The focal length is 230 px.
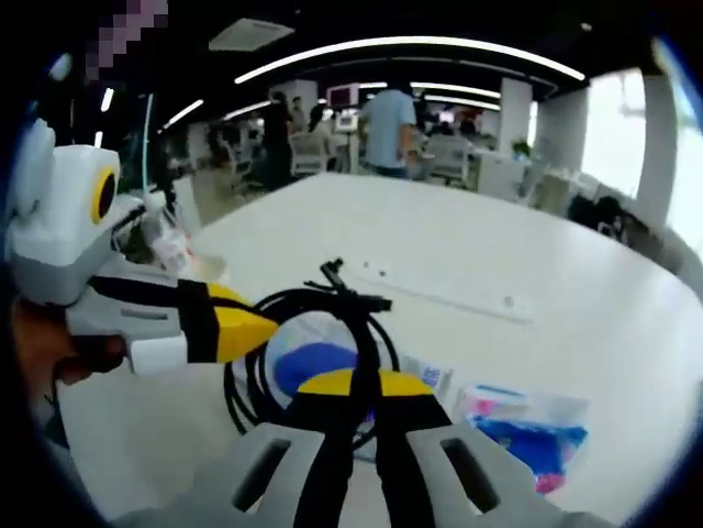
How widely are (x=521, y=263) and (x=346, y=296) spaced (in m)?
0.386

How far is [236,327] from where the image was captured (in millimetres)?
107

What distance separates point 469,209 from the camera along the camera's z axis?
59.0cm

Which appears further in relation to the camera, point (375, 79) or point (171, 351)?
point (375, 79)

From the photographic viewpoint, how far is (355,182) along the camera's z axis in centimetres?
80.7

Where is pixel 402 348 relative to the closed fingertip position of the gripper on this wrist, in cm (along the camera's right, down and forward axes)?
(3.3, 3.3, 11.5)

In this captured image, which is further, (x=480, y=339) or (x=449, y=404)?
(x=480, y=339)

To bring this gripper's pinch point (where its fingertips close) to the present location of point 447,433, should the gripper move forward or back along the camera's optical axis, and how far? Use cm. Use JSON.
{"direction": "back", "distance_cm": 7.6}

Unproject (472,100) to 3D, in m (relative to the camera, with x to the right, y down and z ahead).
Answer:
(2.453, -3.711, 3.749)

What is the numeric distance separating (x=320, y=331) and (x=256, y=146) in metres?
3.819

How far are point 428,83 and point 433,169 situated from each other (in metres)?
3.391

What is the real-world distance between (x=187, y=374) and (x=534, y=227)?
799 mm

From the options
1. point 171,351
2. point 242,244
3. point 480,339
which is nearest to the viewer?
point 171,351

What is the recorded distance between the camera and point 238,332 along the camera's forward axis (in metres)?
0.108

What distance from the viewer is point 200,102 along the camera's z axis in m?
3.109

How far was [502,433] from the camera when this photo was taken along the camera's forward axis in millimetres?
123

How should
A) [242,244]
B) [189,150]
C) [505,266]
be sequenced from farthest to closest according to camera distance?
[189,150]
[242,244]
[505,266]

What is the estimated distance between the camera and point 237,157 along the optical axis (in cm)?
325.2

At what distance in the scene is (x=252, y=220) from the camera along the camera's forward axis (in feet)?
1.782

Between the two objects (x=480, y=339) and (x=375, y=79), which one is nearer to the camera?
(x=480, y=339)

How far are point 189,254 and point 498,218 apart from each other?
0.689 m

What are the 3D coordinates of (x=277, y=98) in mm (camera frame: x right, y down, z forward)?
(-1225, -2438, 2536)

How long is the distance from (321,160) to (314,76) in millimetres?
3329

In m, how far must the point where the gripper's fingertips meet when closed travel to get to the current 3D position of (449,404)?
0.118

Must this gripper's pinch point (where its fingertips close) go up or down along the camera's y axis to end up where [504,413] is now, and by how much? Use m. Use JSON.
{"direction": "down", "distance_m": 0.051}

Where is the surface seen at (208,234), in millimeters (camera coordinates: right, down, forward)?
(-389, -83, 490)

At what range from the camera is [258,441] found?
0.048 meters
